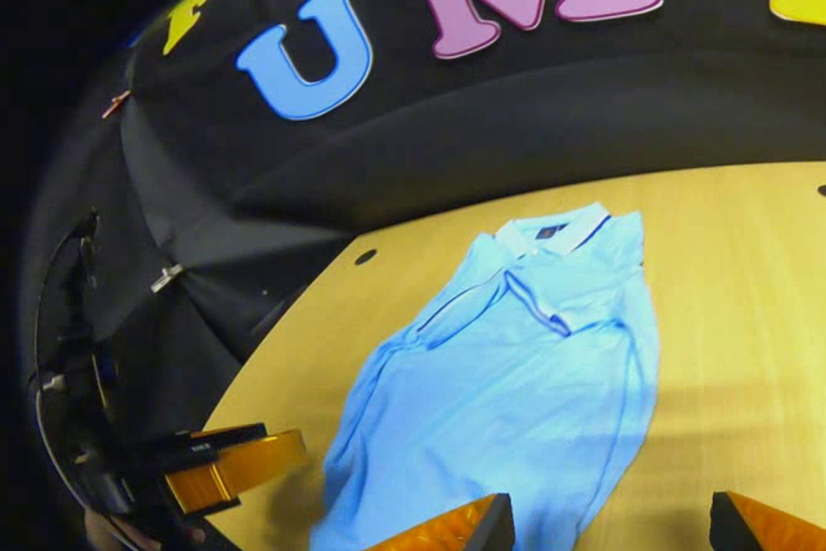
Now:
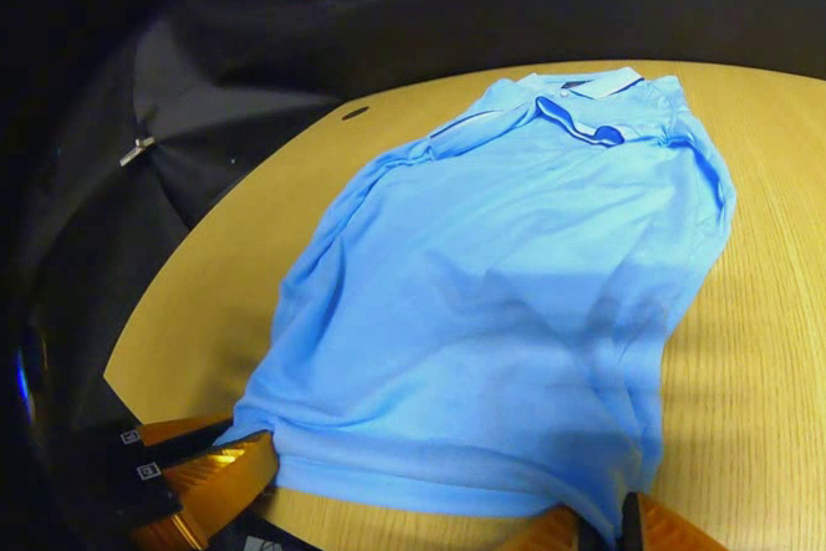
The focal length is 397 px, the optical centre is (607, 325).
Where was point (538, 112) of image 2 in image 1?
[507, 287]
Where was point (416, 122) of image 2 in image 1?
[419, 273]
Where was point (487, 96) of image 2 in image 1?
[469, 258]
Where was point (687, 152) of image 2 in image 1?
[625, 338]
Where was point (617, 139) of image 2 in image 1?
[566, 330]
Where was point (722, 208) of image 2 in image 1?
[643, 406]
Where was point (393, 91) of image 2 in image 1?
[399, 227]
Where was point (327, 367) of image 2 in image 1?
[365, 532]
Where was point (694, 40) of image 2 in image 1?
[660, 150]
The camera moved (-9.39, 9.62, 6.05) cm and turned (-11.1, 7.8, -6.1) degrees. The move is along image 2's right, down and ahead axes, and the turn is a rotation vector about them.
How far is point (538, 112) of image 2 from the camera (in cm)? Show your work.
Match in image 1: (507, 287)
Lens distortion: too large to triangulate
Estimated depth ≈ 35.2 cm
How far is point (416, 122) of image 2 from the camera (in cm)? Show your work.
Match in image 1: (419, 273)
Lens distortion: too large to triangulate
Estimated depth ≈ 42.7 cm
